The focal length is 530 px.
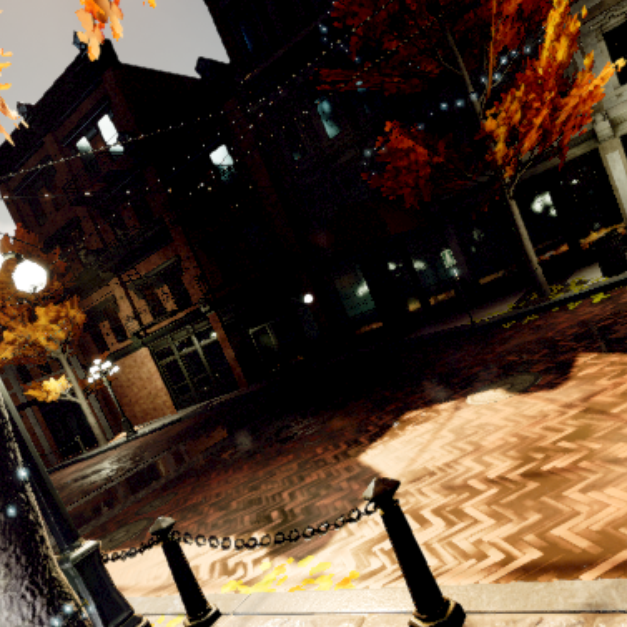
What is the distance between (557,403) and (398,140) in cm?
783

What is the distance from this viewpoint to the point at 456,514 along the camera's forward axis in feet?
13.5

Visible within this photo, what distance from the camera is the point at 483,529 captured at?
12.2 feet

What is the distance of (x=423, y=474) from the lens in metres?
5.26

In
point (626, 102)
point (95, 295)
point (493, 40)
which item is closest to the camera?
point (493, 40)

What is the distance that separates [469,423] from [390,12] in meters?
8.68

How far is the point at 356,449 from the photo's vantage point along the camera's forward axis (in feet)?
23.5

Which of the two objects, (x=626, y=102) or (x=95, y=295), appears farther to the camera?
(x=95, y=295)

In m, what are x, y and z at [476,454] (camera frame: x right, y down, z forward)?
(1.65, 1.44, 5.17)

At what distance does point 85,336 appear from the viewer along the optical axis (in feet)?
93.3

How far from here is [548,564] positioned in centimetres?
301

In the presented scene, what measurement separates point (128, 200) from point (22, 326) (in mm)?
7007

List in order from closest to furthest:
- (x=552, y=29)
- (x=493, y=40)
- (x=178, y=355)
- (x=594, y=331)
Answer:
(x=594, y=331)
(x=552, y=29)
(x=493, y=40)
(x=178, y=355)

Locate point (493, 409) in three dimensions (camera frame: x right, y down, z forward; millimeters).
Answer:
(2229, 1216, 6380)

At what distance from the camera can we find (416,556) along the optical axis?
2.61 metres

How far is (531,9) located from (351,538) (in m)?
11.2

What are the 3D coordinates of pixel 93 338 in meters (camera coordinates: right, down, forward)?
(-11.32, 1.47, 28.26)

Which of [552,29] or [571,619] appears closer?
[571,619]

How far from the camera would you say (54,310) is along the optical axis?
2334cm

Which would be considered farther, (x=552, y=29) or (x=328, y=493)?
(x=552, y=29)

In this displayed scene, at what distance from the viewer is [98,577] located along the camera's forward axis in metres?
3.93

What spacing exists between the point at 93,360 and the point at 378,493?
84.5 feet

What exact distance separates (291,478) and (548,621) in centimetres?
503
